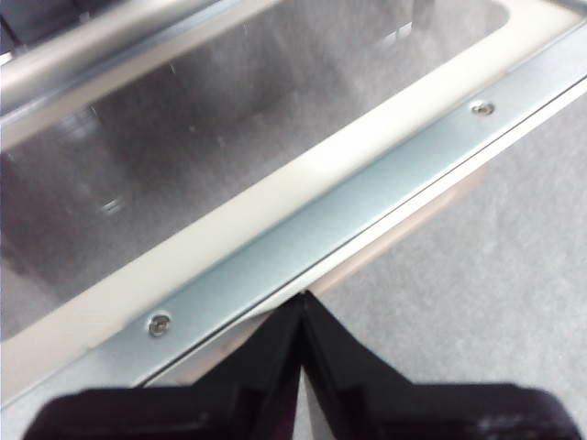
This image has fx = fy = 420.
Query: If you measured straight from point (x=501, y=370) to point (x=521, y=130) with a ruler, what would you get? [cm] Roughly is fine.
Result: 17
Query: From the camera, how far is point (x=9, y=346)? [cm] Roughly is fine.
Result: 13
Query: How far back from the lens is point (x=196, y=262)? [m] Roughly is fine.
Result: 0.13
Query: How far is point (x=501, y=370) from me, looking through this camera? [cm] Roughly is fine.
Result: 25
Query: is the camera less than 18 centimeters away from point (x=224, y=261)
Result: Yes
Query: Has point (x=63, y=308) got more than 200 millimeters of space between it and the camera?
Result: No
